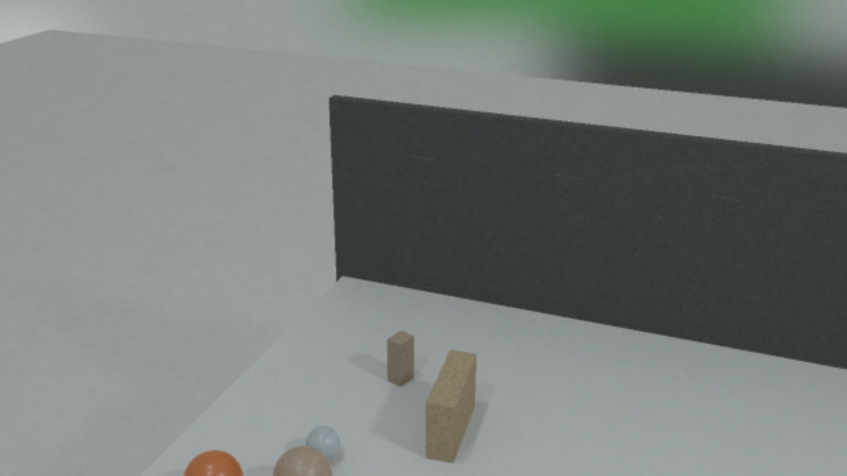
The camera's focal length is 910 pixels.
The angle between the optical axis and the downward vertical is 65 deg.
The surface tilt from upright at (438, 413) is 0 deg.
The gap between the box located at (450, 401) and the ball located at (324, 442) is 4 inches.
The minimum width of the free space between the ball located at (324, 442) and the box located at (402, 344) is 6 inches.
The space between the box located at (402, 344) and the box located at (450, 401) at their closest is 3 inches.
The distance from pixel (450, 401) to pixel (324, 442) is 6 inches.
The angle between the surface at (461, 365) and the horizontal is 0 deg.
